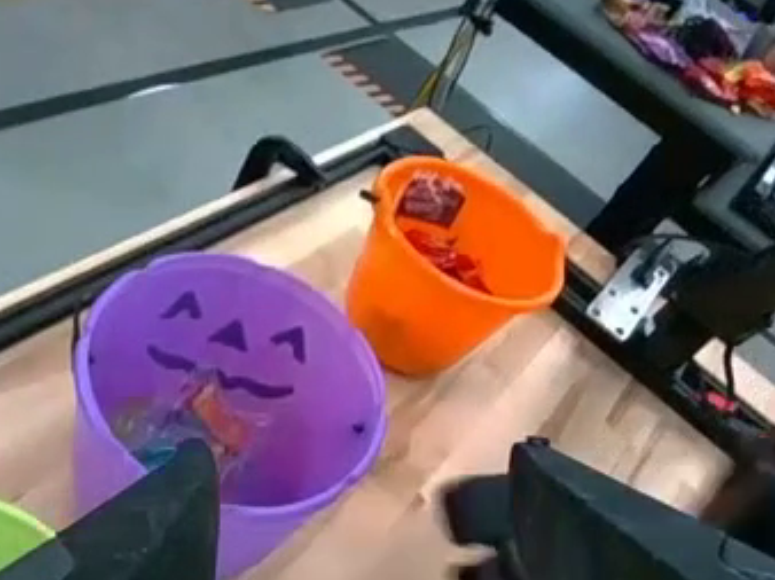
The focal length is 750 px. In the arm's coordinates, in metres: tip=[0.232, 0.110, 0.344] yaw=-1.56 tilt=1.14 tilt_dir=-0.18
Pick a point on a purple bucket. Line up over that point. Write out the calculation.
Purple bucket: pixel (209, 312)
Spot straight below the gripper: below the picture
Error right in the picture ~ 0.027 m
Error up in the picture ~ 0.289 m
Picture right, in the arm's axes = (cos(yaw), sin(yaw)) = (cos(-1.56), sin(-1.56)) = (0.011, -1.000)
Picture up, in the arm's axes = (-sin(yaw), cos(yaw)) = (1.000, 0.011)
Move = error right * picture right + error up * picture up = 0.027 * (0.011, -1.000) + 0.289 * (1.000, 0.011) = (0.289, -0.024) m
Goal = tip + move = (0.232, 0.110) + (0.289, -0.024) = (0.521, 0.086) m
Length of the move = sqrt(0.289**2 + (-0.024)**2) = 0.290 m
Lined up already (within 0.02 m)? 0.290 >= 0.02, so no
